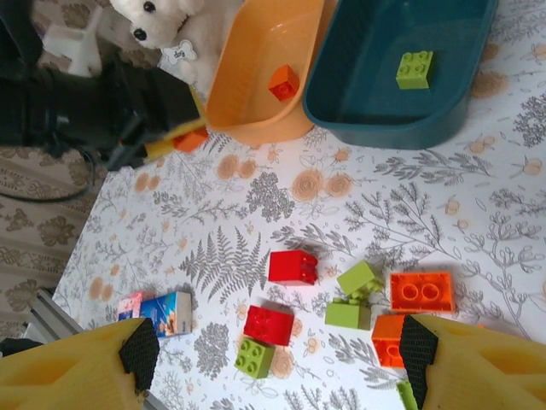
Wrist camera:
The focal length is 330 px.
quick one: gripper goes right, does it move away from the orange lego @ <415, 290>?
Answer:
Nope.
After a forward step of 30 centimeters, would the gripper's fingertips sit beyond the orange lego @ <415, 290>?
Answer:
Yep.
Can you tell me which way the gripper should slide sideways to line up with the lime-green brick @ <345, 313>?
Answer:
Right.
Answer left or right: which side of the orange brick @ <387, 329> is the hand on in the photo?
Answer:
Left.
jaws right of the green lego @ <414, 74>?
Answer:
Nope.
In this photo, which way must the green lego @ <414, 74> travel vertically to reach the lime-green brick @ <345, 313>: up or down?
Answer:
Down.
To put the orange brick @ <387, 329> at the green lego @ <414, 74>, which way in the frame must it move? Answer with up or down.
Answer:
Up.
